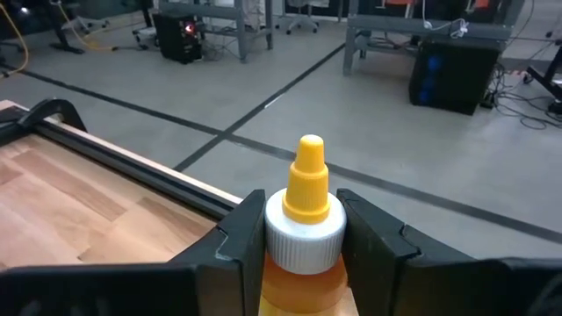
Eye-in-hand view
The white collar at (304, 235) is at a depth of 0.08 metres.
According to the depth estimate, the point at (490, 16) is 2.31 metres from the camera.
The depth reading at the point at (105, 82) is 2.86 metres.
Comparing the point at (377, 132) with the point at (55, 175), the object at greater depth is the point at (377, 132).
